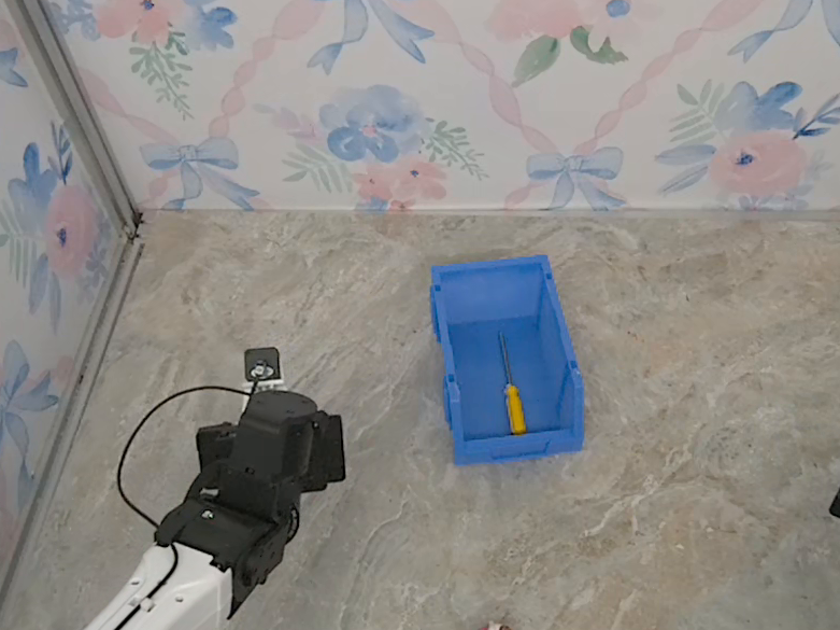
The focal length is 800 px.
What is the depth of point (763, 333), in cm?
108.9
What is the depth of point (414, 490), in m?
0.951
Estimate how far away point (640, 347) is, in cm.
107.8
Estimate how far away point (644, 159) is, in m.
1.187
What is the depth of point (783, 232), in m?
1.209
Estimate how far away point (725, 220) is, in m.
1.223
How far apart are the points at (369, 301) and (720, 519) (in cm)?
53.6
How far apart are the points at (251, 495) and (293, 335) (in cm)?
46.2
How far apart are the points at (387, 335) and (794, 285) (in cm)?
58.0
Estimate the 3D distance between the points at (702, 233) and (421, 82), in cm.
47.6
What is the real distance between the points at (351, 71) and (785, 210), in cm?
70.0
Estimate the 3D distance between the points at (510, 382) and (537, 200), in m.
0.335
